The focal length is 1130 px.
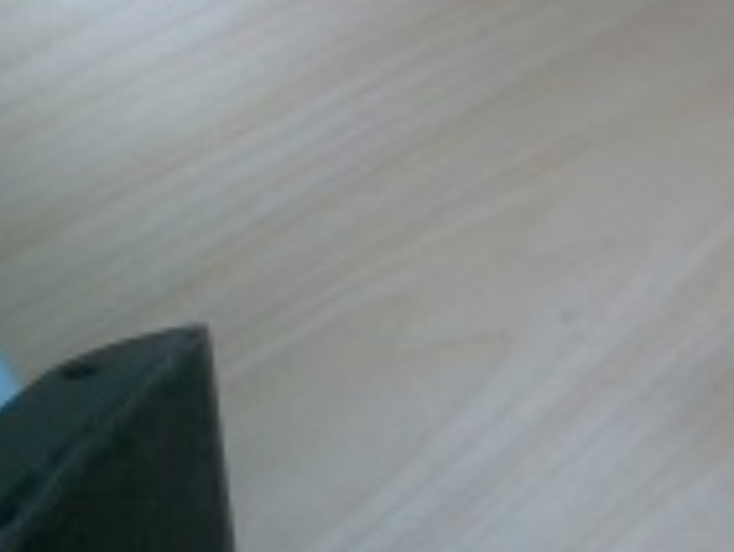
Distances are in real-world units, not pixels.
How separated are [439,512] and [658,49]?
13.5 cm

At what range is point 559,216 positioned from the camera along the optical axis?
25.3 centimetres

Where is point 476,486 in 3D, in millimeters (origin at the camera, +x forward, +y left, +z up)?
(219, -22, -41)

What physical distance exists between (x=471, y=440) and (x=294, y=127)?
90 mm

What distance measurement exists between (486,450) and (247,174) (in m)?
0.087

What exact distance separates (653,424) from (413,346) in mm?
52

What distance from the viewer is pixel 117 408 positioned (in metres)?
0.083

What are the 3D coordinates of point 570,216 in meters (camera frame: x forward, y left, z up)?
(0.253, -0.046, 0.014)

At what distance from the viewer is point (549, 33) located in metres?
0.285

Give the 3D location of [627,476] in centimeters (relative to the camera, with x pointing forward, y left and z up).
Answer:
(21.7, -5.1, -4.0)

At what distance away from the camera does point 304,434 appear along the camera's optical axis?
228mm

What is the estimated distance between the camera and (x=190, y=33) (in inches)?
11.49

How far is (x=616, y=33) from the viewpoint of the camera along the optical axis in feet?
0.932

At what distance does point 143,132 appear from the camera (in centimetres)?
27.5

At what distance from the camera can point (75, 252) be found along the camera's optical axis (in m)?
0.256

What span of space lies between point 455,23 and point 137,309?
4.21 inches

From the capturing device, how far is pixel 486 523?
0.703ft

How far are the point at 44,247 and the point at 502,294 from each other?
0.097 metres
